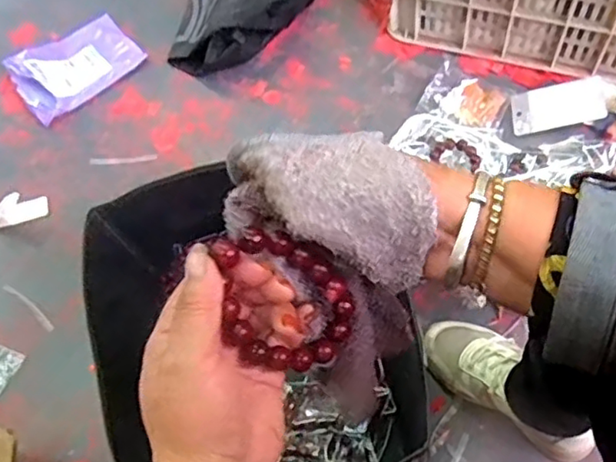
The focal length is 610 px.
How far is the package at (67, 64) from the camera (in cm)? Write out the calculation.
Endpoints: (19, 97), (126, 34)
True size ≈ 20.9 cm
Size in pixels = √((126 − 19)² + (97 − 34)²) = 124 px
Depth = focal length × true size / size in pixels = 610 × 20.9 / 124 = 102.8 cm
